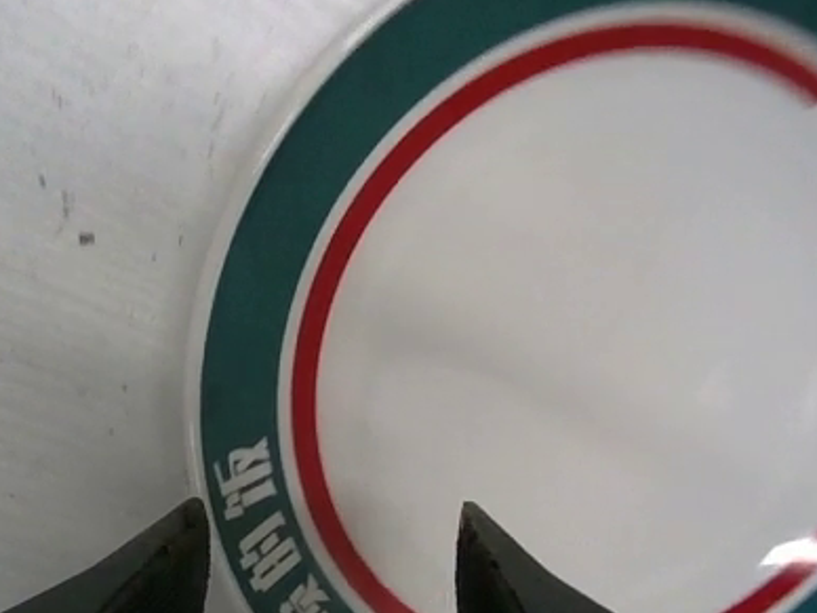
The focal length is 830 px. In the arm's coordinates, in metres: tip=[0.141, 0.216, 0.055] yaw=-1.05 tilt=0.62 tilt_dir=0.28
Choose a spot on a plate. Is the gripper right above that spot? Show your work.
Plate: pixel (632, 249)
Going straight down, the gripper lands at: (311, 468)
Error right in the picture ~ 0.072 m
Error up in the picture ~ 0.047 m
Picture right, in the arm's axes = (cos(yaw), sin(yaw)) = (cos(-1.05), sin(-1.05)) = (0.498, -0.867)
Picture up, in the arm's axes = (-sin(yaw), cos(yaw)) = (0.867, 0.498)
Move = error right * picture right + error up * picture up = 0.072 * (0.498, -0.867) + 0.047 * (0.867, 0.498) = (0.077, -0.039) m
Goal = tip + move = (0.141, 0.216) + (0.077, -0.039) = (0.218, 0.177) m
Distance to move = sqrt(0.077**2 + (-0.039)**2) = 0.086 m
Lined up (within 0.02 m)? 0.086 >= 0.02, so no
